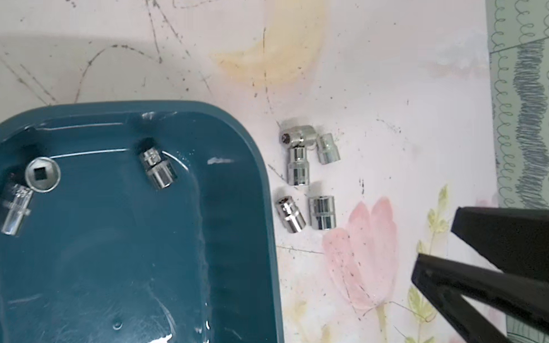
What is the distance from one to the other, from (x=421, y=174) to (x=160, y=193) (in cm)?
30.8

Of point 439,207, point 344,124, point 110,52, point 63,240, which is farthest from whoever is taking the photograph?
point 439,207

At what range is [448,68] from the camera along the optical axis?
0.492 metres

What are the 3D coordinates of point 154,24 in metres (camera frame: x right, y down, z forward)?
(-0.083, -0.095, 0.252)

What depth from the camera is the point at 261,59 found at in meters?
0.313

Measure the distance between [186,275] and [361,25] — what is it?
10.89 inches

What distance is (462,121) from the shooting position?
510mm

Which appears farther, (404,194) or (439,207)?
(439,207)

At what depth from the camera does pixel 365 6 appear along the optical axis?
39.8 centimetres

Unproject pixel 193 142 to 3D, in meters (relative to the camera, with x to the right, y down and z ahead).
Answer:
(-0.054, -0.018, 0.244)

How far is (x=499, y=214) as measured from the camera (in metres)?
0.214

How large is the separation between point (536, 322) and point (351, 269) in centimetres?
22.7

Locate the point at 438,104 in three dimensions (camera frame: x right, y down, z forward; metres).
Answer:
(0.170, -0.067, 0.479)

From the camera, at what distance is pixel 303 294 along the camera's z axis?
33.9 centimetres

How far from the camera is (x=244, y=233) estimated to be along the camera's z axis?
0.241 m

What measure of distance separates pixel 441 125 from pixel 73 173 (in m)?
0.405

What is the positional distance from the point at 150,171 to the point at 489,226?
0.184 meters

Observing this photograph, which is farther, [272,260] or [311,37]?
[311,37]

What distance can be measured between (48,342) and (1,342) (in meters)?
0.027

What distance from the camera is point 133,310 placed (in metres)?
0.232

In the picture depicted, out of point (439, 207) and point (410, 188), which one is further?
point (439, 207)

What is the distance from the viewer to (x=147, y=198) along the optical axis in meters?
0.241

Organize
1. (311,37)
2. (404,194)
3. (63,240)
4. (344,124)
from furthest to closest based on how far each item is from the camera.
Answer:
(404,194) → (344,124) → (311,37) → (63,240)
